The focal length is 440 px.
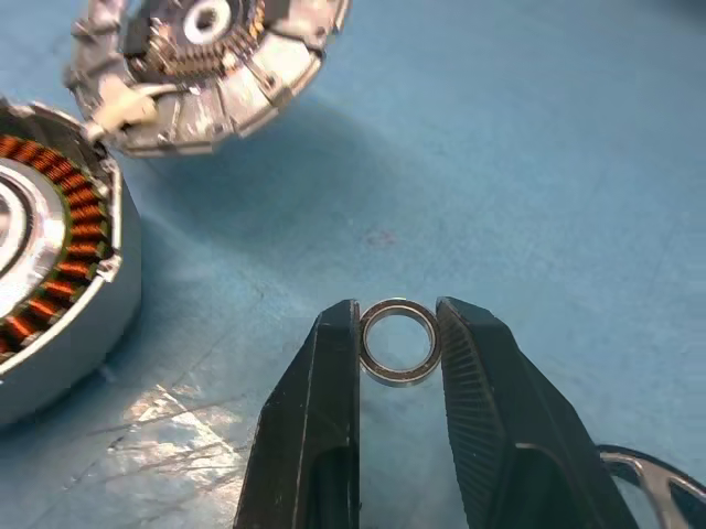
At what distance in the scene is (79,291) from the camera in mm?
111

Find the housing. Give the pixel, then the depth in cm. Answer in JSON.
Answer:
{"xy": [50, 299], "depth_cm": 10.9}

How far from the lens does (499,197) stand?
0.617ft

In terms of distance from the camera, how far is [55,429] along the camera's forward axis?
120 millimetres

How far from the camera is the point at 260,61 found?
11.8 centimetres

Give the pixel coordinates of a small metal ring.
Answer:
(399, 343)

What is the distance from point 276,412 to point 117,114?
0.346 feet

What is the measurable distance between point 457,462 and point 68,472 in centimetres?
10.5

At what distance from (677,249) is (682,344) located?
0.047m

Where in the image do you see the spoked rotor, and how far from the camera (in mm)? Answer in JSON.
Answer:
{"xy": [650, 481], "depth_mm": 120}

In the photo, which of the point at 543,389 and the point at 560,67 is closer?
the point at 543,389

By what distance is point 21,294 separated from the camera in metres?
0.107

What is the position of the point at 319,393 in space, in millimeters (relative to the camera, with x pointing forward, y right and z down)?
(69, -4, 20)

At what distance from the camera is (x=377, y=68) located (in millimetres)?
222

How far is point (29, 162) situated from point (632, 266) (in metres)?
0.221

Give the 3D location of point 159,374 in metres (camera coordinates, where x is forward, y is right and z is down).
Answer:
(0.131, -0.057, 0.033)

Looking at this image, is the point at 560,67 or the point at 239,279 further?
the point at 560,67

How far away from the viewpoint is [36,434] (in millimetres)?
118

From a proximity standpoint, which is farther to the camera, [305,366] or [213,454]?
[213,454]

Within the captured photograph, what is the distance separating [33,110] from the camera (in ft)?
0.431
